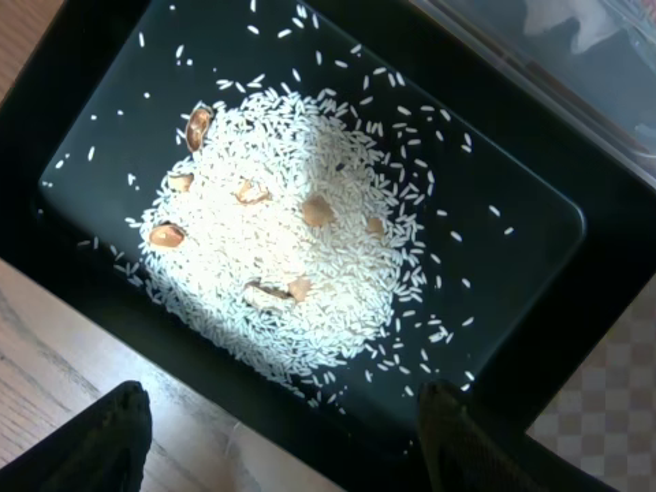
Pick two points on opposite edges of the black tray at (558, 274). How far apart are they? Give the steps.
Physical size ≈ 27.5 cm
Edges: (51, 26), (565, 377)
Size in the image = √((565 - 51)² + (377 - 26)²) = 622 px
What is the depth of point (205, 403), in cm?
24.6
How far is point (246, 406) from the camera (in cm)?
21.3
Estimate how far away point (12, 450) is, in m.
0.251
